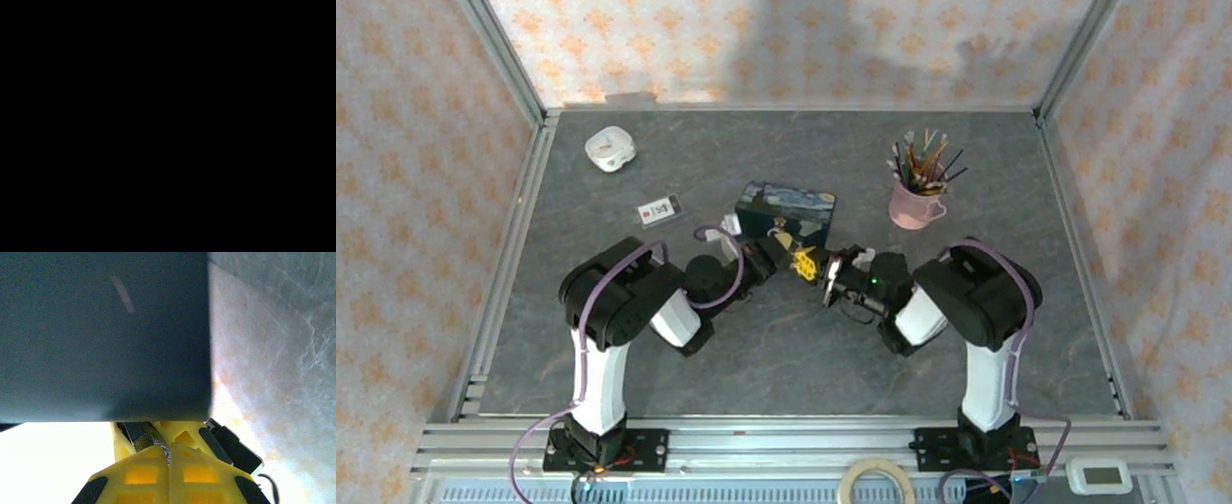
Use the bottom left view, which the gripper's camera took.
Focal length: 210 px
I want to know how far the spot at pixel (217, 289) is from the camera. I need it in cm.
approximately 18.7 cm
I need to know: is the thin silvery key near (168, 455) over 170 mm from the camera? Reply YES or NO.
NO
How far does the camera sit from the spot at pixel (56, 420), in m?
approximately 0.079 m
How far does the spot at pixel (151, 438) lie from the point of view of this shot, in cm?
approximately 9.6 cm
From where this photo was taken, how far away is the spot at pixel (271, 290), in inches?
approximately 4.2 in
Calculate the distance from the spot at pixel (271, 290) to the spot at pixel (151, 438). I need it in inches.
approximately 3.8 in
